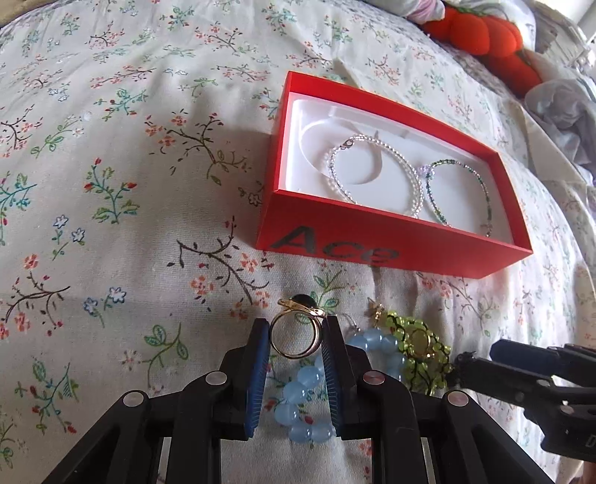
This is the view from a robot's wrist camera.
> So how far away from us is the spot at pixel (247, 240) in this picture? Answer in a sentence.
The range from the camera to the spot at pixel (247, 240) is 14.8 cm.
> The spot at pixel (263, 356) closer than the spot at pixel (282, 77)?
Yes
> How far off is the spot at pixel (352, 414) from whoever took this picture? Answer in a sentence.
Along the camera's viewing axis, the spot at pixel (352, 414) is 6.4 cm out.
